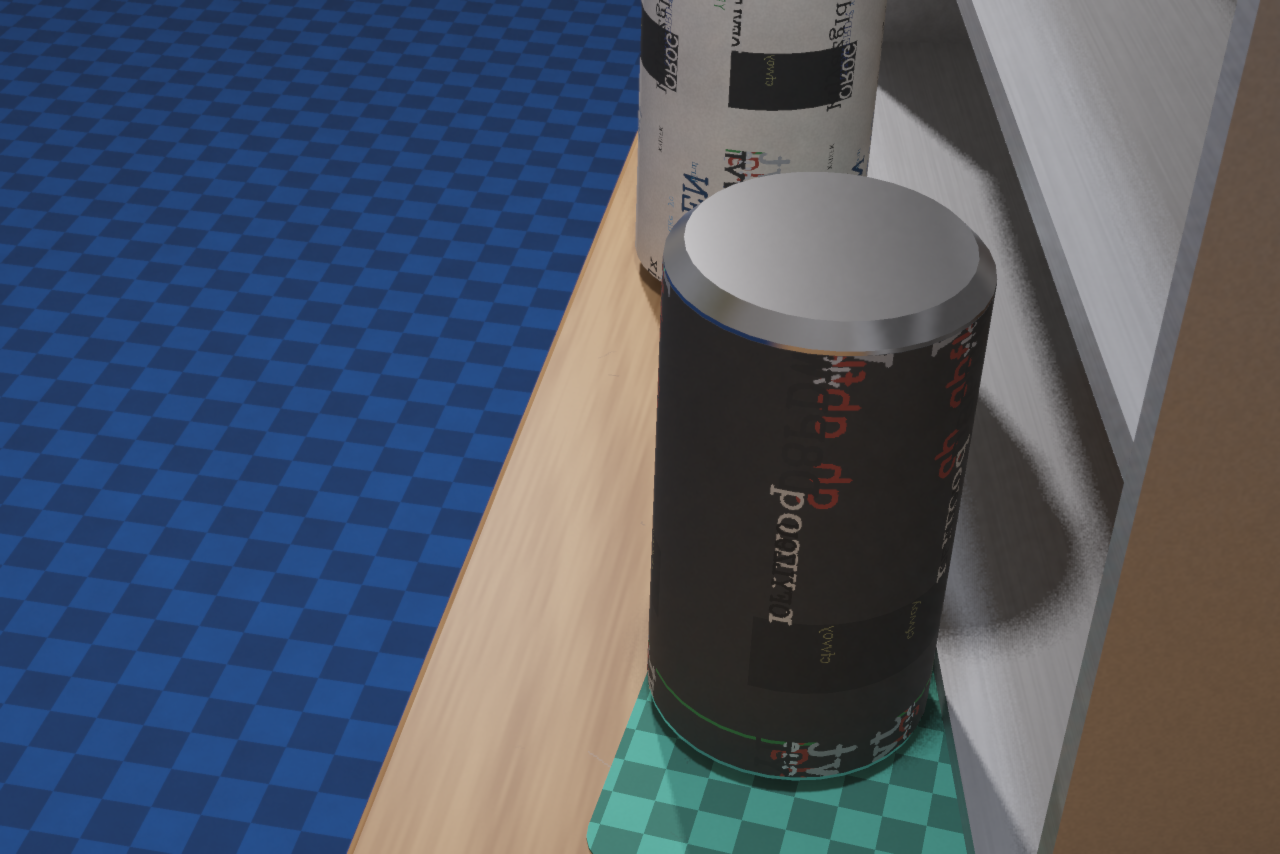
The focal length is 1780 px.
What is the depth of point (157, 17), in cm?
274.0
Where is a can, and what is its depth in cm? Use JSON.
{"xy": [809, 466], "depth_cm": 34.3}
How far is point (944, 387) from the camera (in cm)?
34.0
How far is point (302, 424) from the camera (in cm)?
189.9
